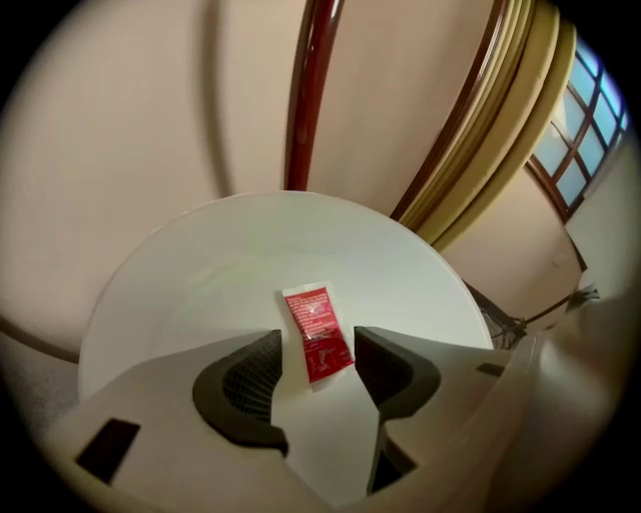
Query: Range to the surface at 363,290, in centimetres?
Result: 14.6 centimetres, roughly.
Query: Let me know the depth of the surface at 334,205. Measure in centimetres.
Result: The depth is 21.3 centimetres.
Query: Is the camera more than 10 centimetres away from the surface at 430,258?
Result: yes
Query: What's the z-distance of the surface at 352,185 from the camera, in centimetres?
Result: Roughly 62.8 centimetres from the viewpoint.
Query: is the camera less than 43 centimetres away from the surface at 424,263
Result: yes
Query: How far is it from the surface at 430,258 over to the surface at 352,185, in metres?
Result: 0.526 metres
